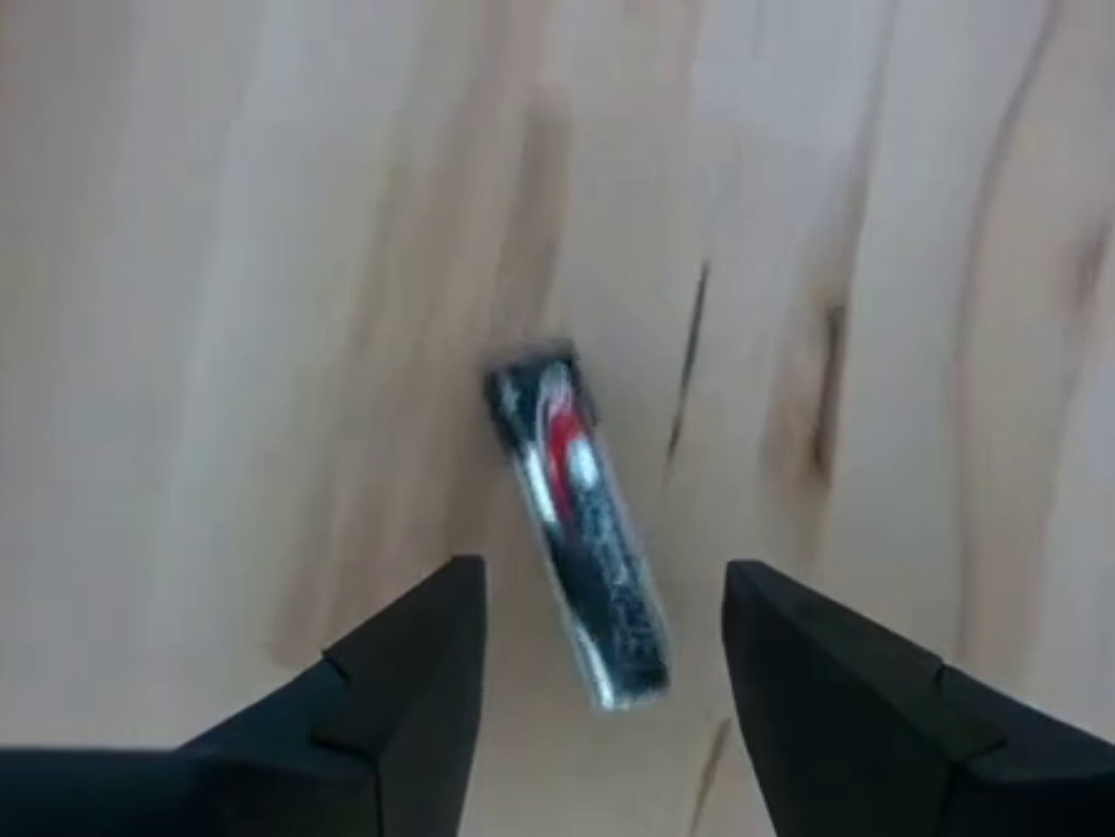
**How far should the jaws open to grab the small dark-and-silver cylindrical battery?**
0.5 in

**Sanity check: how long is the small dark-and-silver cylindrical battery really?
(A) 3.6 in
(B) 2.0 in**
(B) 2.0 in

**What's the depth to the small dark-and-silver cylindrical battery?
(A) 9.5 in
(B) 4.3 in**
(B) 4.3 in

